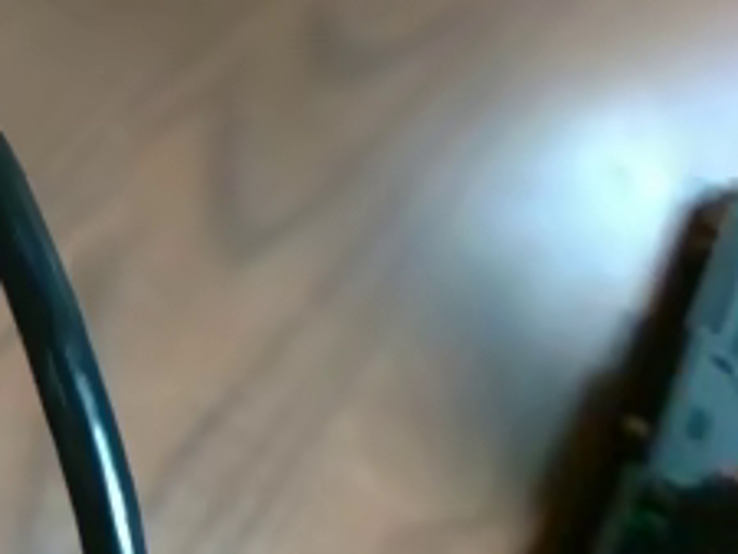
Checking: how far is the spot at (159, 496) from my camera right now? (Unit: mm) Its depth is about 316 millimeters.
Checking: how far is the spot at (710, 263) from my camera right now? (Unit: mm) Its depth is about 505 millimeters.
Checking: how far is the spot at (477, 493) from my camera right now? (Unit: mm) Its depth is about 404 millimeters.
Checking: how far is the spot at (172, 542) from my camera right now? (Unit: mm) Its depth is about 314 millimeters.
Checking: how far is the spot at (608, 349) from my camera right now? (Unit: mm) Its depth is about 478 millimeters.
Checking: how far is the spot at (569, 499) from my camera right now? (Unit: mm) Its depth is about 435 millimeters.
